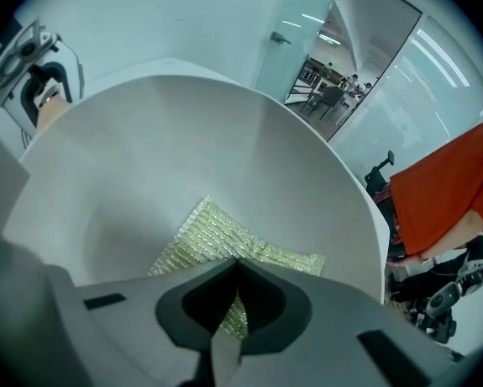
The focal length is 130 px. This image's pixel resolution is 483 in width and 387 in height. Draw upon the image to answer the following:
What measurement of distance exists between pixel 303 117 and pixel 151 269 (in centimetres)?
283.5

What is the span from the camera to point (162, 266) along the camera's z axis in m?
0.106

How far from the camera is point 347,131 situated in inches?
50.65

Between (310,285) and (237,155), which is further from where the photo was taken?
(237,155)

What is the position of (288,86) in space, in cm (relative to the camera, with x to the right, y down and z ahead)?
(60.9, -142.0, 133.4)

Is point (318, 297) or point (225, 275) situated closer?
point (318, 297)

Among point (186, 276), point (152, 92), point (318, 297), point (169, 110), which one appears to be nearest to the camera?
point (318, 297)

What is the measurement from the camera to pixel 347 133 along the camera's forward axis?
129.8 cm

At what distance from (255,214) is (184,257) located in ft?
0.278

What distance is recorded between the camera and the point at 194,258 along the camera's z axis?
11.1cm

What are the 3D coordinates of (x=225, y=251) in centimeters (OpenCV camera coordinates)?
(-1.6, 5.7, 11.6)

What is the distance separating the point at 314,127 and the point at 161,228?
2.744 metres

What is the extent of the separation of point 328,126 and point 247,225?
322.1cm

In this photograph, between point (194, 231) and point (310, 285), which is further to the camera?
point (194, 231)

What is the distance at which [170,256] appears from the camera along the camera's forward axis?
0.364ft

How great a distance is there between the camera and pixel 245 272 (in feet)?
0.287

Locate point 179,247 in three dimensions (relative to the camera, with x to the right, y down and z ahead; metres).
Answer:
(-0.063, 0.055, 0.115)

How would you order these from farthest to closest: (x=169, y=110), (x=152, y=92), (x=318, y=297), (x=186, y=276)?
(x=169, y=110)
(x=152, y=92)
(x=186, y=276)
(x=318, y=297)

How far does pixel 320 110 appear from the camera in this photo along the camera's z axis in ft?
7.872

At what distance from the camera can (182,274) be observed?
0.227 ft

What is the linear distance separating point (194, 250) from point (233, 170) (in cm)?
9.2

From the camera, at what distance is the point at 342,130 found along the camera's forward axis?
1.322 metres
